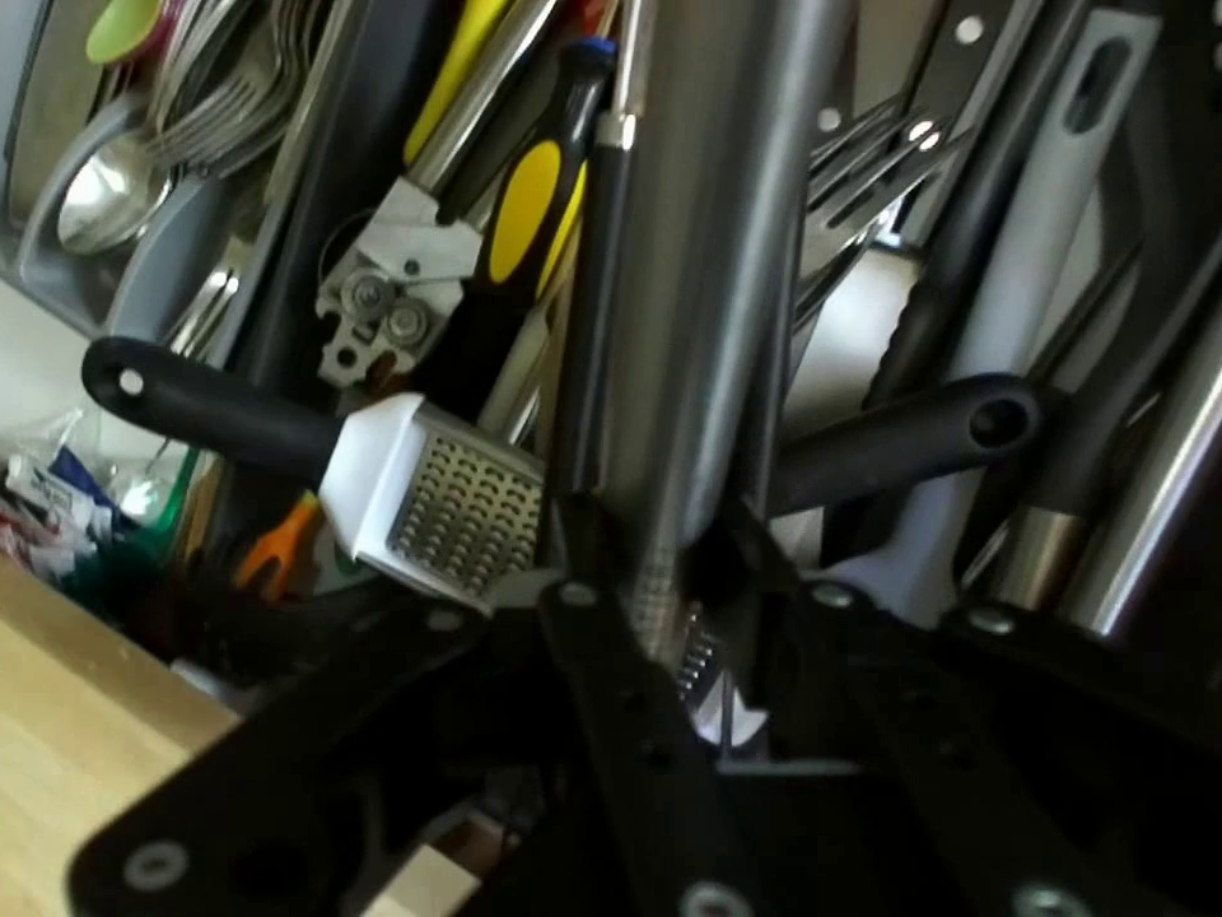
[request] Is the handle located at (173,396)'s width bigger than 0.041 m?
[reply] nope
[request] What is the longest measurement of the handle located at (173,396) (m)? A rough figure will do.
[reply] approximately 0.09 m
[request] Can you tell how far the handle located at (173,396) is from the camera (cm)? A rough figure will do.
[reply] approximately 31 cm
